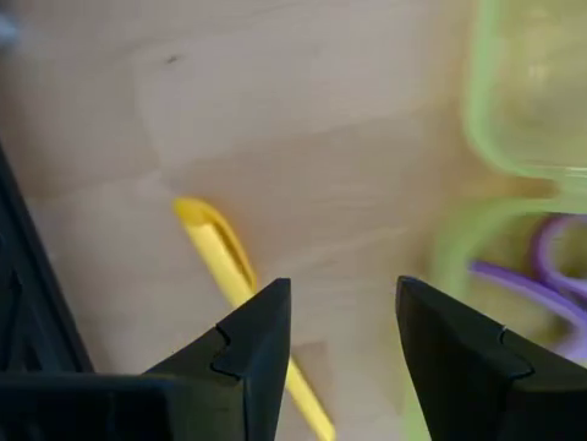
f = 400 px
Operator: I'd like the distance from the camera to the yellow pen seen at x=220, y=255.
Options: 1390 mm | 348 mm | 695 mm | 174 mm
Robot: 174 mm
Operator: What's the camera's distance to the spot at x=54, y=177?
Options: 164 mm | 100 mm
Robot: 164 mm
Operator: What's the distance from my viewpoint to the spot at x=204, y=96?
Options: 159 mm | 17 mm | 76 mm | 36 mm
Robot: 159 mm
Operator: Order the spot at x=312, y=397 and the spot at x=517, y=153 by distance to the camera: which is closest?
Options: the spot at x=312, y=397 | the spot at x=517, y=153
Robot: the spot at x=517, y=153
